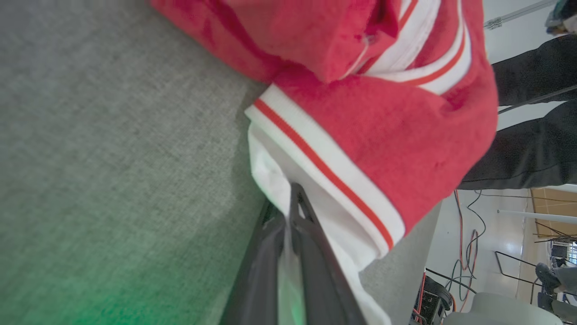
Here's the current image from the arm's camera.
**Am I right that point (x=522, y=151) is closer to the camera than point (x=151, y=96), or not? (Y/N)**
N

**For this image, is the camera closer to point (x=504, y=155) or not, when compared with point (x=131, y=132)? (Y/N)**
N

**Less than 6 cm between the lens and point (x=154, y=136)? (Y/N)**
N

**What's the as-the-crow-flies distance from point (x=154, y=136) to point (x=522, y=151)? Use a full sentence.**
From point (x=154, y=136) to point (x=522, y=151) it is 74.0 cm.

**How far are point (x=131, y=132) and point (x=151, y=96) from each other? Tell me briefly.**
Straight-line distance, point (x=131, y=132) to point (x=151, y=96): 1.4 cm.

